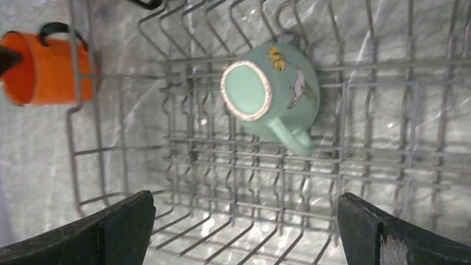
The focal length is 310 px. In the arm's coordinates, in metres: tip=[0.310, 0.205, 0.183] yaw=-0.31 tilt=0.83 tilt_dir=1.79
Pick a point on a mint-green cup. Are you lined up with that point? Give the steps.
Mint-green cup: pixel (269, 87)
Going straight down, the gripper lands at: (336, 150)
Gap right in the picture: about -0.039 m
Gap up in the picture: about 0.055 m
Picture right, in the arm's axes = (cos(yaw), sin(yaw)) = (cos(-0.31), sin(-0.31)) = (0.952, -0.305)
Picture up, in the arm's axes = (-sin(yaw), cos(yaw)) = (0.305, 0.952)
Move = gap right * picture right + gap up * picture up = -0.039 * (0.952, -0.305) + 0.055 * (0.305, 0.952) = (-0.020, 0.064) m
New position = tip + move = (0.310, 0.205) + (-0.020, 0.064) = (0.290, 0.269) m
Length of the move = sqrt((-0.020)^2 + 0.064^2) = 0.067 m
Lined up (within 0.02 m)? 0.067 >= 0.02, so no
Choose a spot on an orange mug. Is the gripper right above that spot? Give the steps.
Orange mug: pixel (42, 80)
Going straight down, the gripper lands at: (336, 150)
Gap right in the picture: about -0.327 m
Gap up in the picture: about 0.066 m
Picture right, in the arm's axes = (cos(yaw), sin(yaw)) = (cos(-0.31), sin(-0.31)) = (0.952, -0.305)
Picture up, in the arm's axes = (-sin(yaw), cos(yaw)) = (0.305, 0.952)
Move = gap right * picture right + gap up * picture up = -0.327 * (0.952, -0.305) + 0.066 * (0.305, 0.952) = (-0.291, 0.163) m
New position = tip + move = (0.310, 0.205) + (-0.291, 0.163) = (0.019, 0.368) m
Length of the move = sqrt((-0.291)^2 + 0.163^2) = 0.334 m
Lined up (within 0.02 m)? 0.334 >= 0.02, so no
